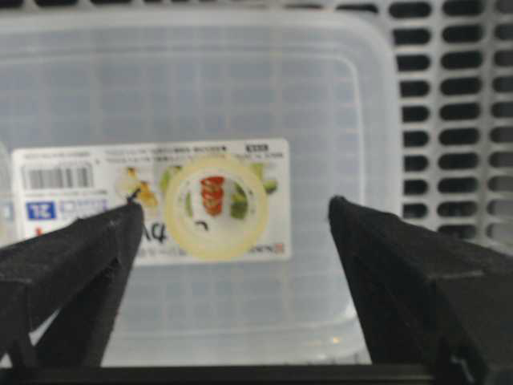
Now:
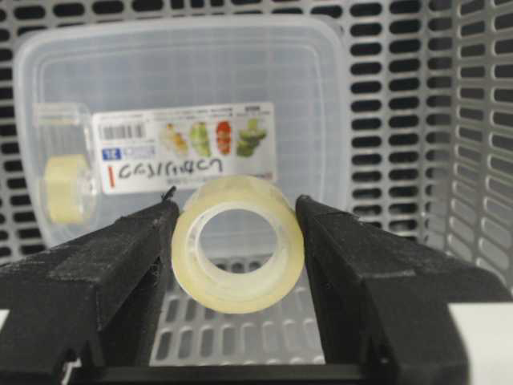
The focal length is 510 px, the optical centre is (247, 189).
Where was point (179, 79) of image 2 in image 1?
[147, 100]
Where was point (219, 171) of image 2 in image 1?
[204, 239]
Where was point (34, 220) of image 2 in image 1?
out of view
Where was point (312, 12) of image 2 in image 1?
[339, 8]
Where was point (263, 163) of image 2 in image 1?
[271, 229]
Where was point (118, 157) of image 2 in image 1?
[51, 216]
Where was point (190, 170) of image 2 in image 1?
[160, 237]
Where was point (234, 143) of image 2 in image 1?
[228, 198]
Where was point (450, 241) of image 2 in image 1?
out of view
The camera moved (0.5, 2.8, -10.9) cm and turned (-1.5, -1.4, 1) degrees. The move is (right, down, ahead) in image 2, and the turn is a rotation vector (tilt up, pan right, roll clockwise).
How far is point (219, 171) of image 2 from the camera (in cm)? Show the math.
Same point in image 1: (204, 239)
Lens distortion: small
Corrected for the turn = (204, 239) rotated by (1.5, 1.4, -1) degrees = (217, 226)
Shift in y = 226 - 171 = 55 px
Pixels from centre = 226 - 189 = 37 px
Depth = (focal length * move down - pixels from centre * move ahead) / shift = (510 * 2.8 - 37 * (-10.9)) / 55 = (1428 - (-403.3)) / 55 = 1831.3 / 55 = 33.3 cm
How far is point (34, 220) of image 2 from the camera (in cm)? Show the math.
Same point in image 1: out of view, so can't triangulate
Depth ~ 40.1 cm
